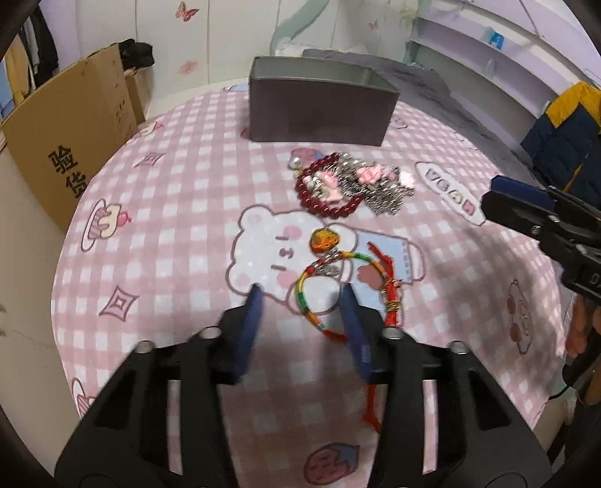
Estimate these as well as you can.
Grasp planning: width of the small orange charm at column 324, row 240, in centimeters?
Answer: 1.9 centimeters.
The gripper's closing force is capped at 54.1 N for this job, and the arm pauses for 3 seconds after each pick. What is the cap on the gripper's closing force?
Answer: The gripper's closing force is capped at 54.1 N.
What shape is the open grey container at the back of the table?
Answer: A rectangular box
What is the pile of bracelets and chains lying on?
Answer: The pink checked tablecloth
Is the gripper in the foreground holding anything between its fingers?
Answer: No, it isn't gripping anything
